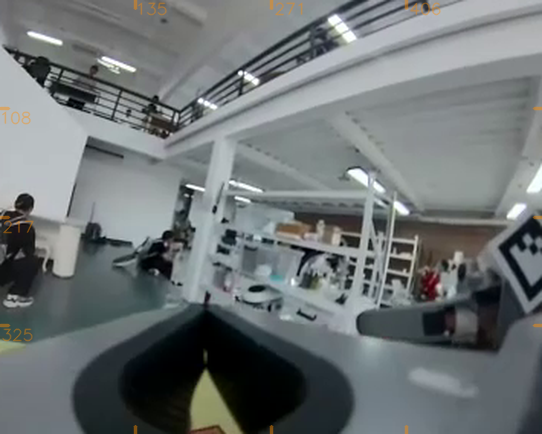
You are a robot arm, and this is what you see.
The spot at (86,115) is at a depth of 10.5 feet.
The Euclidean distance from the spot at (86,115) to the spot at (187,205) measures 13.3 feet.
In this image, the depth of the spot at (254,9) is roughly 10.8 feet.
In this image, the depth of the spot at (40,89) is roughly 5.7 feet.
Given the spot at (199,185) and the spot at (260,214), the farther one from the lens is the spot at (199,185).
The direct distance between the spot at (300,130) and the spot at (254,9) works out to 8.4 feet.
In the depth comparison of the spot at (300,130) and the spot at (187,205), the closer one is the spot at (300,130).
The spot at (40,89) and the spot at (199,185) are 17.0 feet apart.
